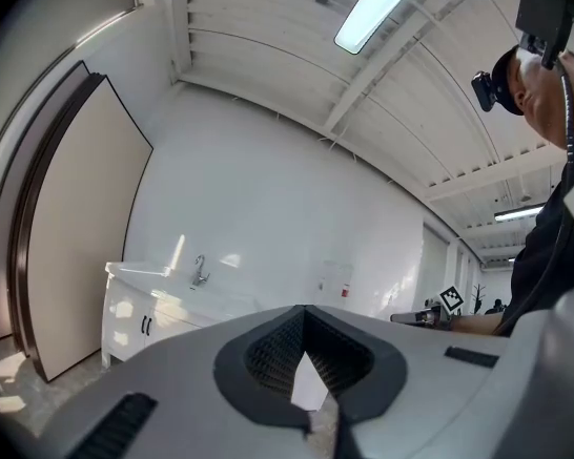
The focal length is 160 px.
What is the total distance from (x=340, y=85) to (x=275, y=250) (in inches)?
71.09

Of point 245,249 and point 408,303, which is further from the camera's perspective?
point 408,303

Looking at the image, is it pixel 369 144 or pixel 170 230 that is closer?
pixel 170 230

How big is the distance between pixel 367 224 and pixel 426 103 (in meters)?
1.52

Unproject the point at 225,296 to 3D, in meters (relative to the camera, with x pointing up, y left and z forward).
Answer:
(-0.572, 0.533, 1.277)

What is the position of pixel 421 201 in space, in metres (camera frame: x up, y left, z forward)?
(0.531, -2.434, 2.308)

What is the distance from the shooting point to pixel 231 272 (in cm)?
137.7

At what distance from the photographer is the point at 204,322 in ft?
2.81

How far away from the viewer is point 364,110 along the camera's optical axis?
1.40m

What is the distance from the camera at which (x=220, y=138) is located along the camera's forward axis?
1.52 metres

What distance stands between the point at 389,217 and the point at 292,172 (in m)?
1.50

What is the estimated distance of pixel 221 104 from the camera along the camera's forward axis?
1.57 m

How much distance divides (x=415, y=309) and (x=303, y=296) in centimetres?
221.3

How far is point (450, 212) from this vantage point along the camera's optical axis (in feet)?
7.45

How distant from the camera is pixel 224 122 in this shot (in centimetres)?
155.2

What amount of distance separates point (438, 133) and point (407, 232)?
1.48m

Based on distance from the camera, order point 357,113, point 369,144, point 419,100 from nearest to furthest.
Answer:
point 419,100
point 357,113
point 369,144

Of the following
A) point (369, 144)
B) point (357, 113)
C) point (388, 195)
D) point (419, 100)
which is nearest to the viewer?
point (419, 100)

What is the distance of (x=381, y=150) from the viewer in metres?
1.82

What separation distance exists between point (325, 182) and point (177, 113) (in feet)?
6.28

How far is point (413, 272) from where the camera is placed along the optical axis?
201.3 centimetres

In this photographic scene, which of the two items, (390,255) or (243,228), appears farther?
(390,255)

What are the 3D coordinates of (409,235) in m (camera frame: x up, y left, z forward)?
(-0.100, -1.918, 2.084)
